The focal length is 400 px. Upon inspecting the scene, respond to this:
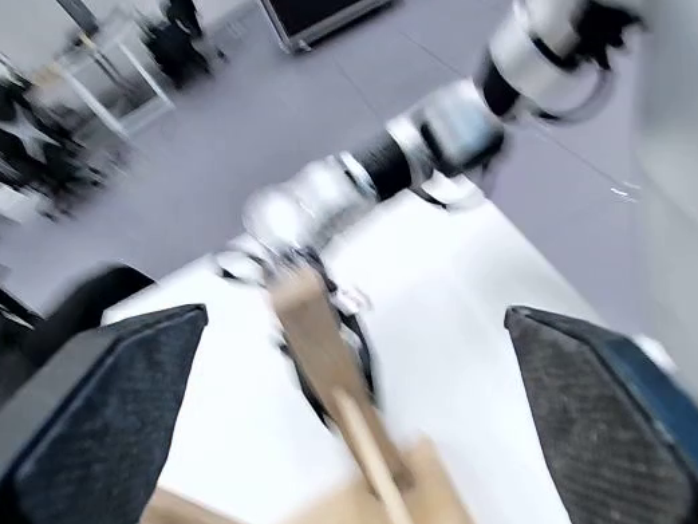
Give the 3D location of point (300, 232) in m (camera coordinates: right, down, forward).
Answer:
(-0.042, -0.025, 0.354)

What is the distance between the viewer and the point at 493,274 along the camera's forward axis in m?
0.477

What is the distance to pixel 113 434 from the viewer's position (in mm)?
62

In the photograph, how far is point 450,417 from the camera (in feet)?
1.283

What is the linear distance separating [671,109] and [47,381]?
0.305 meters

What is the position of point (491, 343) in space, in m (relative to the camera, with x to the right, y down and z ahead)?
(0.149, 0.086, 0.424)

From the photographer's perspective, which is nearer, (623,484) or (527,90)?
(623,484)

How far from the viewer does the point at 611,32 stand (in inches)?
11.51

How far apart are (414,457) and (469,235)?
11.06 inches

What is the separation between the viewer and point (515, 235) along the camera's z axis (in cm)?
50.0

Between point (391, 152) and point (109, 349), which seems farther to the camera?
point (391, 152)

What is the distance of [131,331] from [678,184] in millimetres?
296

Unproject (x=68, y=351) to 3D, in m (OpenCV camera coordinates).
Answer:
(-0.046, 0.015, 0.066)

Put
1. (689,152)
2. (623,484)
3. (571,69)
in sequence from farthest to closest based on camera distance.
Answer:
(571,69) > (689,152) > (623,484)

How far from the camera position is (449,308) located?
1.539 feet

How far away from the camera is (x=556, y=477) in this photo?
77mm

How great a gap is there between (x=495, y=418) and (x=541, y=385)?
1.089 ft

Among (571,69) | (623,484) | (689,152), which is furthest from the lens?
(571,69)

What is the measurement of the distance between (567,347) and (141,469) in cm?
7.7

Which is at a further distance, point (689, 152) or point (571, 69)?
point (571, 69)

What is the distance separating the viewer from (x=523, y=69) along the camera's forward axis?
0.321m

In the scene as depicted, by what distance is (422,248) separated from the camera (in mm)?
542

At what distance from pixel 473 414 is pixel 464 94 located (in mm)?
295
